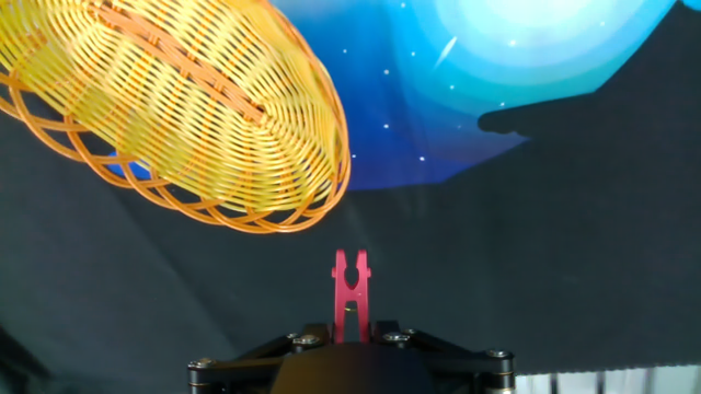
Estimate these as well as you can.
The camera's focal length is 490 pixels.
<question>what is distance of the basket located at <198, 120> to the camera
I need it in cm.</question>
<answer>The basket located at <198, 120> sits about 29.2 centimeters away.</answer>
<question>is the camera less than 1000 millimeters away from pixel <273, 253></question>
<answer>Yes</answer>
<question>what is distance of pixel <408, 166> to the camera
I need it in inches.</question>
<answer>Approximately 12.5 inches.</answer>
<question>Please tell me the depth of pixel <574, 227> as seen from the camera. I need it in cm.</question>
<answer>Somewhere near 33.8 centimeters.</answer>
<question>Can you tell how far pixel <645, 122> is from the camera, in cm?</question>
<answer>27.9 centimeters or so.</answer>
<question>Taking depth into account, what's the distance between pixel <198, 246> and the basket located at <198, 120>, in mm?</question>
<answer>132 millimeters</answer>
